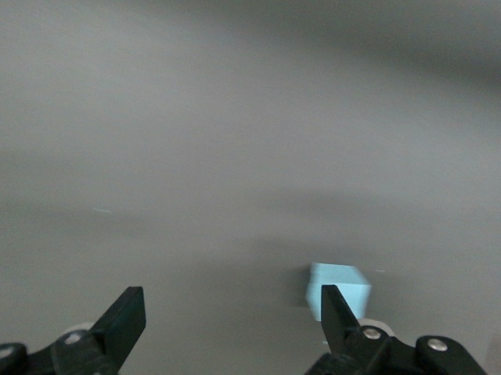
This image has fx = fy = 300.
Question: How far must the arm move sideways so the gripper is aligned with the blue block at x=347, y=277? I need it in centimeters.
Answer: 15.4cm right.

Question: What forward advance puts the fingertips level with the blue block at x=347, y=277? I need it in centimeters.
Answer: ~29.1cm.

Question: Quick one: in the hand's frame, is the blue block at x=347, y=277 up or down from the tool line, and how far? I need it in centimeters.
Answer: 9.7cm down.

